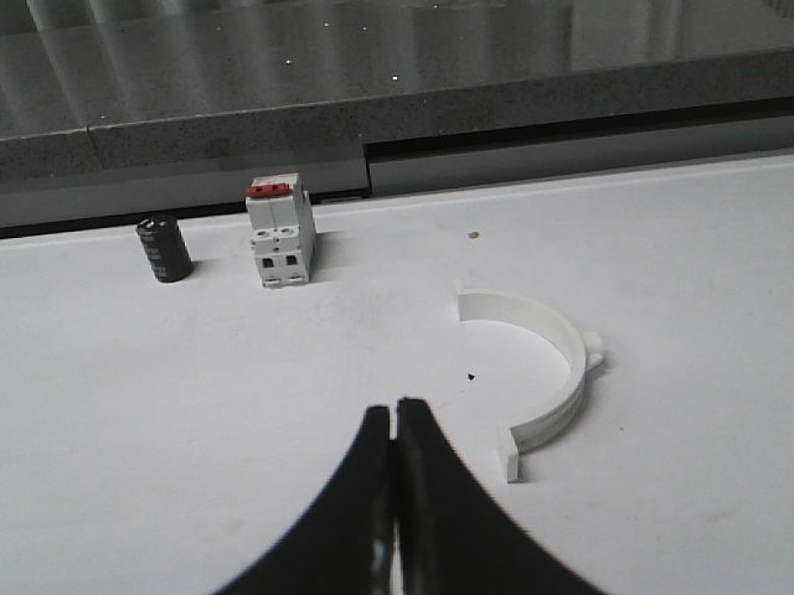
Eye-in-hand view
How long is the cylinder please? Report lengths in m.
0.053 meters

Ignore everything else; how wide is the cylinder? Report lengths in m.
0.029 meters

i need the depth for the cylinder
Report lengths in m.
0.461 meters

